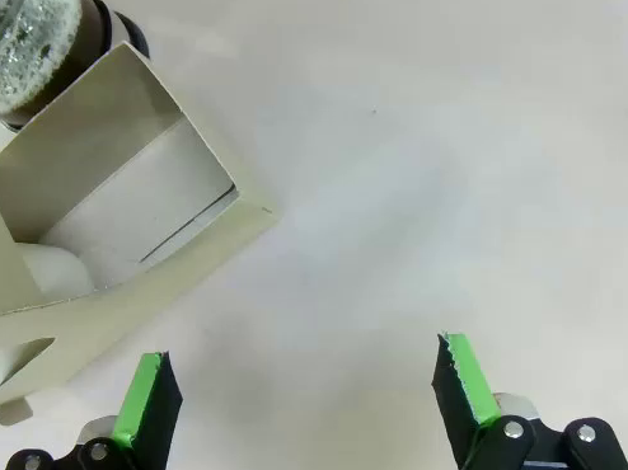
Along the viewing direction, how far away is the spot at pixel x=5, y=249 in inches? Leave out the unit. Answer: 6.3
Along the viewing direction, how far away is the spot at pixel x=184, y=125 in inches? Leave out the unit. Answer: 10.1
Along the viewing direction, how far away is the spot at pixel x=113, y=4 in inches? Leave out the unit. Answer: 10.7
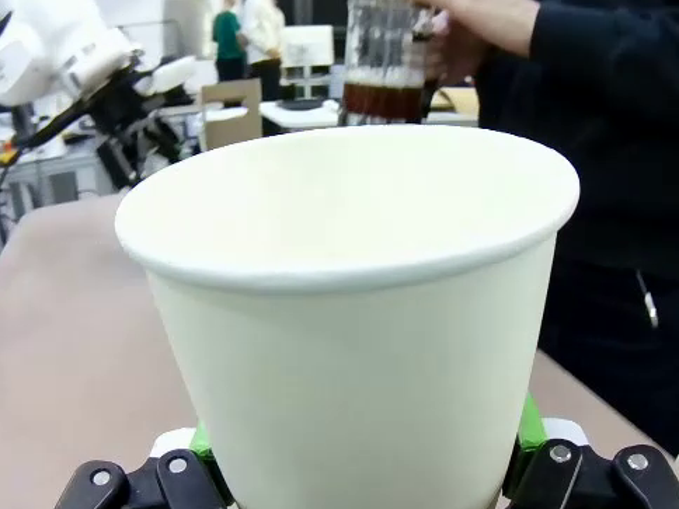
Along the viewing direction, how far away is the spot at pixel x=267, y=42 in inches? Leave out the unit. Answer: 160.3
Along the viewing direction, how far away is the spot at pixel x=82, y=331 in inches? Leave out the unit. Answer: 20.0
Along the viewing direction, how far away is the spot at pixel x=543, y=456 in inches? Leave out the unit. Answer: 3.7
